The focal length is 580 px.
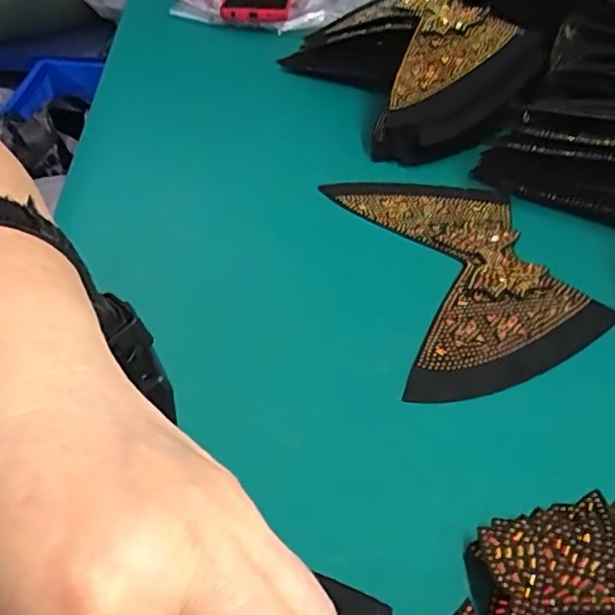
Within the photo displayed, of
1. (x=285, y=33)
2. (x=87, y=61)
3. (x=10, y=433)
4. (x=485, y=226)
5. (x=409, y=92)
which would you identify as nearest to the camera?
(x=10, y=433)

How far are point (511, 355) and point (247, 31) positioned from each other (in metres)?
0.53

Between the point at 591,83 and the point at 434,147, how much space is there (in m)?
0.12

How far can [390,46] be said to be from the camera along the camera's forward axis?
0.56m

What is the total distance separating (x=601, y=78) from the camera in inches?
17.69

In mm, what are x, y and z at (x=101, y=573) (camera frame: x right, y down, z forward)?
(-38, 49, 105)

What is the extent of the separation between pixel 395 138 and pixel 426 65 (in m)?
0.07

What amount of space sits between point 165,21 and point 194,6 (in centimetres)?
4.0

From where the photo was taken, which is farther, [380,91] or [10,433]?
[380,91]

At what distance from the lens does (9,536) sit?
112mm

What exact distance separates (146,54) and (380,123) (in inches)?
14.43

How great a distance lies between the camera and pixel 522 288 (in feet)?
1.25

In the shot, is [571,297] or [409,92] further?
[409,92]

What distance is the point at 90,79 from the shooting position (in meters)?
2.00

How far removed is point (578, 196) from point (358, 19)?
0.931ft

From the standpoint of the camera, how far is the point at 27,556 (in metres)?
0.11

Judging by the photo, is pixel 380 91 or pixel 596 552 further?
pixel 380 91

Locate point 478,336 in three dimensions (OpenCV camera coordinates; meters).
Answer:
(0.103, 0.018, 0.348)

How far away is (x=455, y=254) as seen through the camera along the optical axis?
0.41m

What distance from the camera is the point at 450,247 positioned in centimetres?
41.3

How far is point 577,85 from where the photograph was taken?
0.45 metres

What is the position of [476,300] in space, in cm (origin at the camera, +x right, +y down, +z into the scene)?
(10.8, -0.4, 37.2)

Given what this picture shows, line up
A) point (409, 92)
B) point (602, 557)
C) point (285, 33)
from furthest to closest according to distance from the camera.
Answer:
point (285, 33), point (409, 92), point (602, 557)
